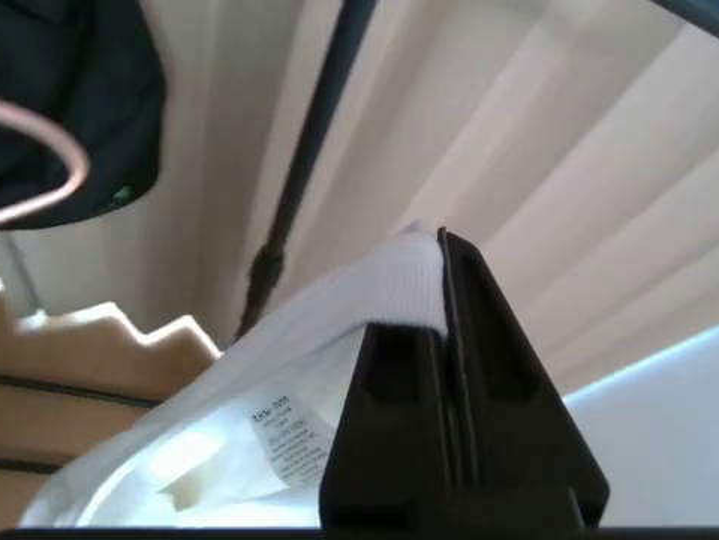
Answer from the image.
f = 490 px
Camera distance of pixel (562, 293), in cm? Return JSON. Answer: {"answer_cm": 102.4}
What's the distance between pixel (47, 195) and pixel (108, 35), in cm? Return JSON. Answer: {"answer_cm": 20.0}
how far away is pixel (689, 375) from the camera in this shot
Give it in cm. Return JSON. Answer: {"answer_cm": 104.7}
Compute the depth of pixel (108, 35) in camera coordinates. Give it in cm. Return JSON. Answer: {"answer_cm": 50.4}
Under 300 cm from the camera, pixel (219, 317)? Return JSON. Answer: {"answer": true}
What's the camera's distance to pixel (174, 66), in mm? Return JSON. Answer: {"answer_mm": 702}
